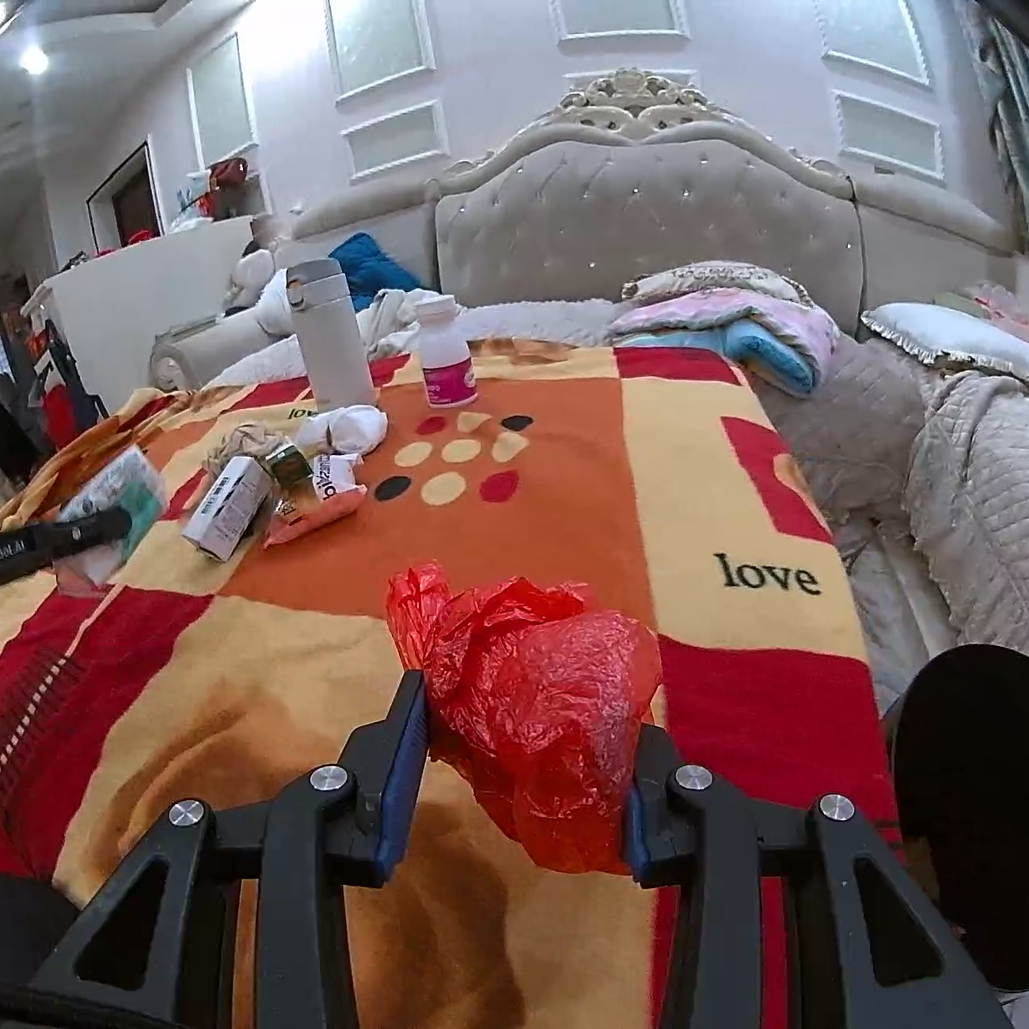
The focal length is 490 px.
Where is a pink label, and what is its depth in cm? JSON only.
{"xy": [450, 385], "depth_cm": 43.6}
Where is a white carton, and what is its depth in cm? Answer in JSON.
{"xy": [229, 509], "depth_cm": 29.9}
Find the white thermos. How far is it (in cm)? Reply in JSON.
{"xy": [331, 333], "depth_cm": 42.2}
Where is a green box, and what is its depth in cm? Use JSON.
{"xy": [289, 468], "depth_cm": 30.1}
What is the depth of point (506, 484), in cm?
31.3
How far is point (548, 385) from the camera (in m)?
0.459
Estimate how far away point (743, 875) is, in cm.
5.1
